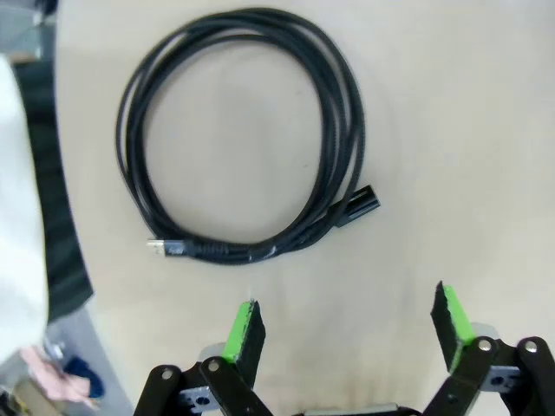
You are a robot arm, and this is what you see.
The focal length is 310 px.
Compute the depth of the spot at pixel <492, 237> in camera coordinates. Round it. Answer in a sentence. The spot at pixel <492, 237> sits 17 cm from the camera.
what is distance between the spot at pixel <423, 158> and the spot at pixel <276, 56>
Round it. Answer in a sentence. Between the spot at pixel <423, 158> and the spot at pixel <276, 56>, the distance is 10 cm.
What's the distance to the spot at pixel <394, 369> from the camera position? Round it. Answer in a sentence. The z-distance from the camera to the spot at pixel <394, 369> is 21 cm.
Is the spot at pixel <111, 154> nearer to the camera than the spot at pixel <276, 56>, or the other way round? Answer in a sentence. Between the spot at pixel <276, 56> and the spot at pixel <111, 154>, the one closer to the camera is the spot at pixel <276, 56>.
Please report the distance between the lens and the spot at pixel <227, 297>. Round it. Answer in a sentence. Along the camera's viewing axis, the spot at pixel <227, 297> is 21 cm out.
Distance of the spot at pixel <227, 297> relative to the spot at pixel <213, 207>? Round it. Answer in a sentence. The spot at pixel <213, 207> and the spot at pixel <227, 297> are 7 cm apart.
